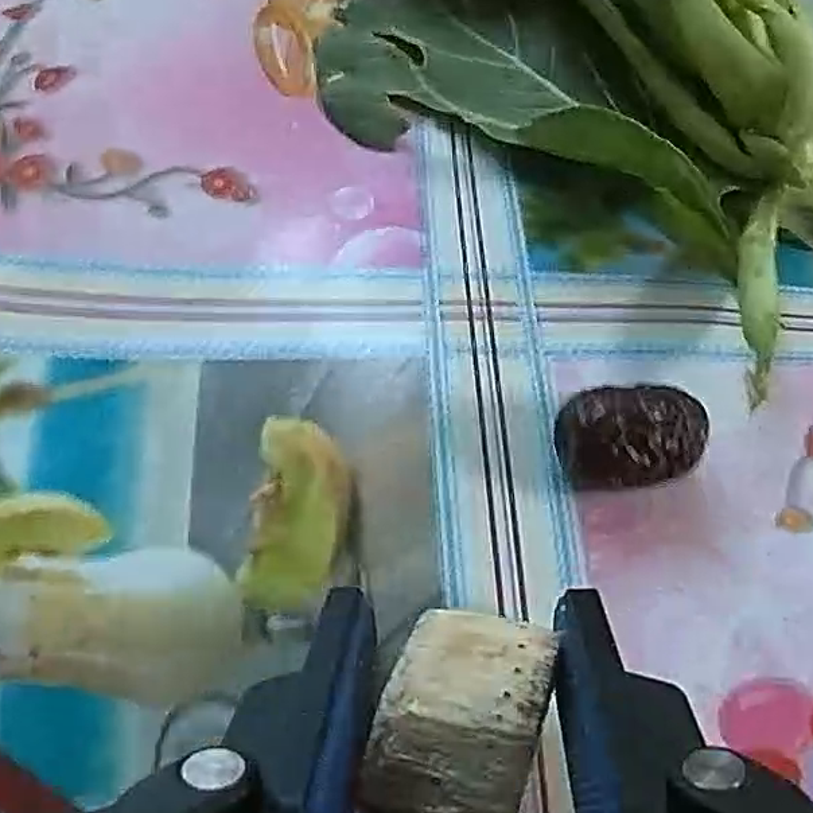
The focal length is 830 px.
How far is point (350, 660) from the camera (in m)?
0.096
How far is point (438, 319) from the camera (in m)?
0.158
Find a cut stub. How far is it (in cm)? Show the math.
Location: (461, 711)
Opposite edges: (380, 699), (538, 741)
Size in the image = √((538 − 380)² + (741 − 699)²) = 163 px
True size ≈ 1.9 cm
Distance from the camera = focal length × true size ÷ size in the image = 830 × 1.9 ÷ 163 = 9.7 cm
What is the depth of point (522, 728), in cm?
9.1
